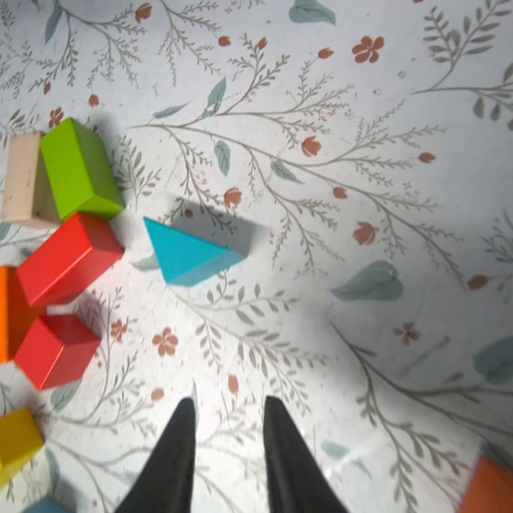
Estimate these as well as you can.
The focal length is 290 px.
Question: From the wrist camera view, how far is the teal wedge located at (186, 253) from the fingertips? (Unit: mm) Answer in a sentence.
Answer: The distance separating the teal wedge located at (186, 253) from the fingertips is 78 mm.

